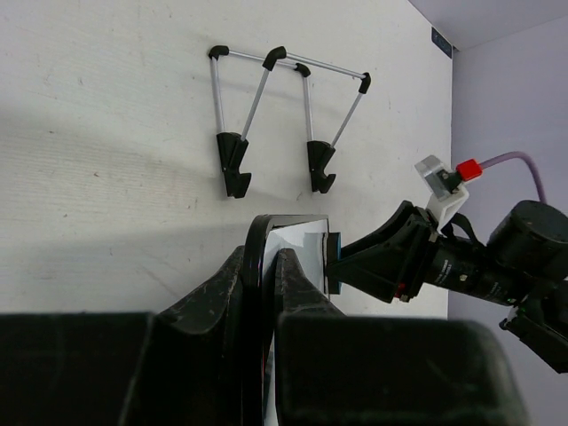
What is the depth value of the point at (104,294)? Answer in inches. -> 12 in.
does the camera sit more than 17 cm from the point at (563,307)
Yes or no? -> Yes.
